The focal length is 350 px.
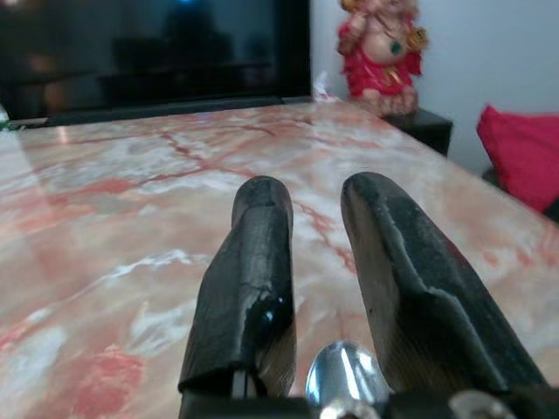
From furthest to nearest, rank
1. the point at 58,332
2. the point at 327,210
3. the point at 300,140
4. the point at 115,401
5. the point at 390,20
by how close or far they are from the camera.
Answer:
the point at 390,20 → the point at 300,140 → the point at 327,210 → the point at 58,332 → the point at 115,401

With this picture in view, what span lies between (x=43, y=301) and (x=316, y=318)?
0.628 feet

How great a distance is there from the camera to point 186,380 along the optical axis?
62 mm

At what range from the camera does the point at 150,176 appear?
17.50 inches

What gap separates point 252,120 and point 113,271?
46.9cm

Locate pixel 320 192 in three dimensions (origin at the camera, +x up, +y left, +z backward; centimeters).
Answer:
(1.5, -4.4, -37.3)

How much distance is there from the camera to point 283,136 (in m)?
0.57

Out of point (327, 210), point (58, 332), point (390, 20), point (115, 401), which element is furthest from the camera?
point (390, 20)

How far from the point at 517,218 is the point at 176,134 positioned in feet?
1.69

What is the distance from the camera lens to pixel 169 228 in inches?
12.85

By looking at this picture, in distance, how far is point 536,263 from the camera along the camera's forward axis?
0.26 m

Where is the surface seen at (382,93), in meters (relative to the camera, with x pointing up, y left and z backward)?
(0.403, -0.368, -1.257)

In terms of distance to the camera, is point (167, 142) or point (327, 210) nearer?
point (327, 210)

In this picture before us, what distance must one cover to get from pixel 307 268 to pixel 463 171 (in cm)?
25.8

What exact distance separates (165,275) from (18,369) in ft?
0.32

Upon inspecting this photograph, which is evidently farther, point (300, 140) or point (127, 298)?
point (300, 140)

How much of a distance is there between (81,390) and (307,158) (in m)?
0.36

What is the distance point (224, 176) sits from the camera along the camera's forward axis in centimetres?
42.7

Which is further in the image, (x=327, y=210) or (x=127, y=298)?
(x=327, y=210)

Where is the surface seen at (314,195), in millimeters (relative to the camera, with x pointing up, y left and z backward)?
(11, -37, -367)

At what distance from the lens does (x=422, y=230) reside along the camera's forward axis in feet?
0.23

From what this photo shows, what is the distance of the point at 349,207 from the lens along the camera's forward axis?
0.317 ft

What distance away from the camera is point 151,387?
0.18m
